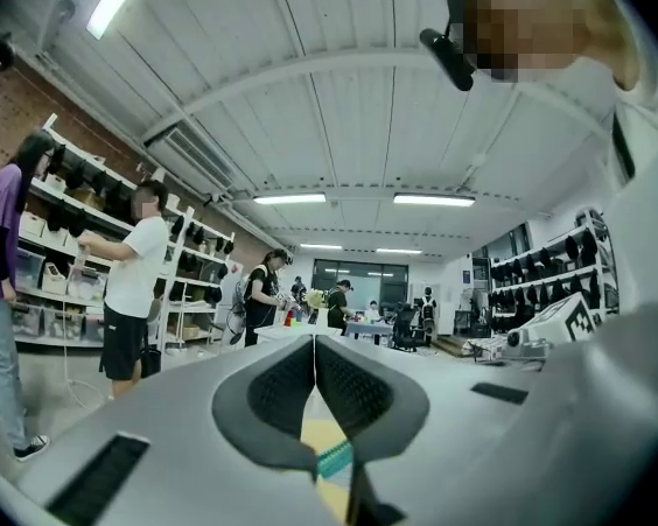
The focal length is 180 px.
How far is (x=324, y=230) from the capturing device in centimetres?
479.3

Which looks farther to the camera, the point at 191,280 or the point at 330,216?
the point at 330,216

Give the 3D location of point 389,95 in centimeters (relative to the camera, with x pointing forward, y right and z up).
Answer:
(120.4, 60.0, 154.3)

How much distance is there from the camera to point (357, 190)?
2.696 m

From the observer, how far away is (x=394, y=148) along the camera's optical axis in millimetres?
1859

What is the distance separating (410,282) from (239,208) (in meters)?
5.196

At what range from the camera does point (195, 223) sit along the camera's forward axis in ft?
6.720

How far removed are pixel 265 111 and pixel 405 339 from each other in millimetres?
3988

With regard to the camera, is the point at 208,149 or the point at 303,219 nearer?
the point at 208,149

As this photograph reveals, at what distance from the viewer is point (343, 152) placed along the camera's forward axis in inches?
79.59

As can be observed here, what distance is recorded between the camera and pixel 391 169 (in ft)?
7.348

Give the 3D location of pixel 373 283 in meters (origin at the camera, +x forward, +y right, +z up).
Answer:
(5.114, 1.312, -0.620)

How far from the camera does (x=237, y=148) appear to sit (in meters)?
2.003

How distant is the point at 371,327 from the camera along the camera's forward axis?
105.34 inches

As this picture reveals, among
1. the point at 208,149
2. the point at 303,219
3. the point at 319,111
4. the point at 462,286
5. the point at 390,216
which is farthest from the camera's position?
the point at 462,286

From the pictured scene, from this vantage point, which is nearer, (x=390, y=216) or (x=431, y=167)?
(x=431, y=167)

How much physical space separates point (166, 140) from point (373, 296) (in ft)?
18.178

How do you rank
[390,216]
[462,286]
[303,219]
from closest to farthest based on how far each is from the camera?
1. [390,216]
2. [303,219]
3. [462,286]

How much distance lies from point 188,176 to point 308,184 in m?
2.016

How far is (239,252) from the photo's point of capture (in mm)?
3996

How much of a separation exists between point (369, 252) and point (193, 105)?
4921 mm

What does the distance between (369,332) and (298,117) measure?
306.0 cm

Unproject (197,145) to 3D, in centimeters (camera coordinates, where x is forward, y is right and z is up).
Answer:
(165.5, -170.7, 153.9)
